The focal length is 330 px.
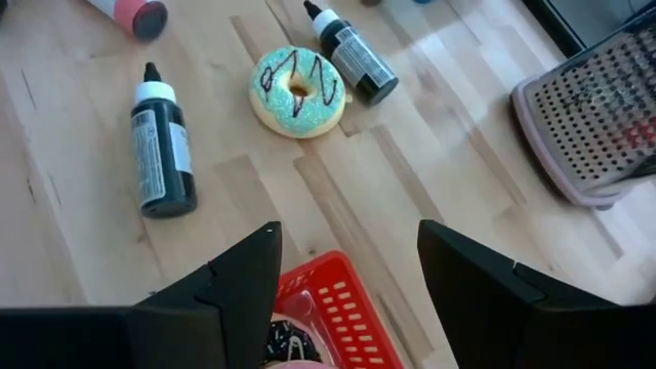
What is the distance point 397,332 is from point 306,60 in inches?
9.08

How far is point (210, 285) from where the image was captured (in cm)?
6.4

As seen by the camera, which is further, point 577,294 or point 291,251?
point 291,251

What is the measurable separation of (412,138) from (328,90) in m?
0.099

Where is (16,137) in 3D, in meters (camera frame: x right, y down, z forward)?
(-0.213, -0.030, 0.226)

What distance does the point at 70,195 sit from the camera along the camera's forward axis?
223 mm

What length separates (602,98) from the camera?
0.293 metres

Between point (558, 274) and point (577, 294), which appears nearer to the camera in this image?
point (577, 294)

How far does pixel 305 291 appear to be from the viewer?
22.9cm

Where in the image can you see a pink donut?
[298, 366]

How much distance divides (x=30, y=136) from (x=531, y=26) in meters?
0.563

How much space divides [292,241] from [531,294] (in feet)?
0.671

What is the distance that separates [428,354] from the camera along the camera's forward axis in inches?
9.89

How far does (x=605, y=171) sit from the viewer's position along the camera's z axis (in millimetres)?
303

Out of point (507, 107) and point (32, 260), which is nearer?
point (32, 260)

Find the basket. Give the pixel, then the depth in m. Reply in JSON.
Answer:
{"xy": [333, 306], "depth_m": 0.214}

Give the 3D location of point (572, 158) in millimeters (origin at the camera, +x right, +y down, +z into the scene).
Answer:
(239, -23, 320)

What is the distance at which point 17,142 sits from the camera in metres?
0.225

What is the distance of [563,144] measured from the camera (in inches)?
12.77
